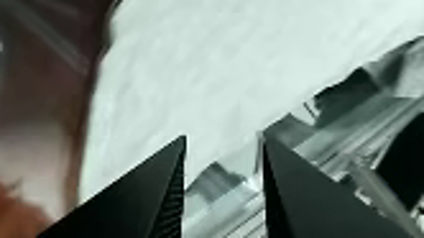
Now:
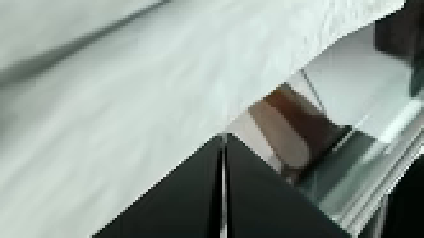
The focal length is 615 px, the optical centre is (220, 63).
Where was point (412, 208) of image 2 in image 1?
[411, 153]
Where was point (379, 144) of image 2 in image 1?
[405, 80]
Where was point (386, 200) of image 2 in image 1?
[392, 139]
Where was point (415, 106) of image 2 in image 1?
out of view
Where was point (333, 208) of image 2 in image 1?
[354, 124]
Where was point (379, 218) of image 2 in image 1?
[379, 155]
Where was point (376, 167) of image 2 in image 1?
[393, 104]
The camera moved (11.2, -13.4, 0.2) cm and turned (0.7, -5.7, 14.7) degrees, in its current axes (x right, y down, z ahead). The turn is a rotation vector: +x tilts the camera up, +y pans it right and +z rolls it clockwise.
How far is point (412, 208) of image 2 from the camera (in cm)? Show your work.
In image 1: (411, 153)
Lens distortion: small
Corrected for the turn = (411, 153) rotated by (-0.7, 5.7, -14.7) degrees = (499, 103)
Disparity in y = 103 - 208 = -105 px
Pixels from centre = 103 - 63 = 40 px
Depth = (focal length · move down - pixels from centre · move ahead) / disparity = (615 · (-13.4) - 40 · 0.2) / (-105) = (-8241 - 8) / (-105) = -8249 / (-105) = 78.6 cm
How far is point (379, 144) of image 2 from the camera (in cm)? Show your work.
In image 1: (405, 80)
Lens distortion: small
Corrected for the turn = (405, 80) rotated by (-0.7, 5.7, -14.7) degrees = (472, 31)
Disparity in y = 31 - 144 = -113 px
Pixels from centre = 31 - 63 = -32 px
Depth = (focal length · move down - pixels from centre · move ahead) / disparity = (615 · (-13.4) - (-32) · 0.2) / (-113) = (-8241 - (-6.4)) / (-113) = -8234.6 / (-113) = 72.9 cm
